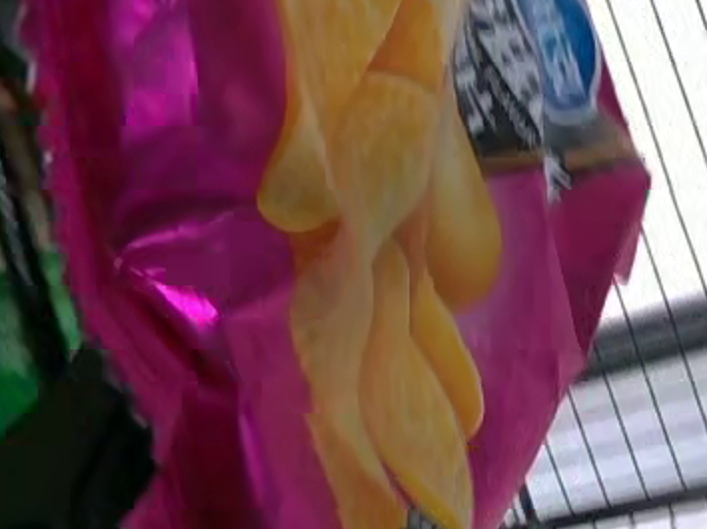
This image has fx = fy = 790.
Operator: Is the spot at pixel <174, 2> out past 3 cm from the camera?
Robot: Yes
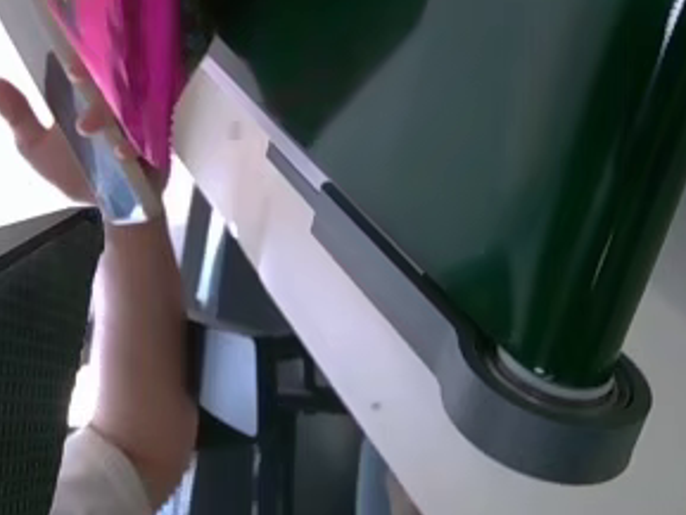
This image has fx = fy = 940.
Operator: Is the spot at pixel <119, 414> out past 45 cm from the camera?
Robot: Yes
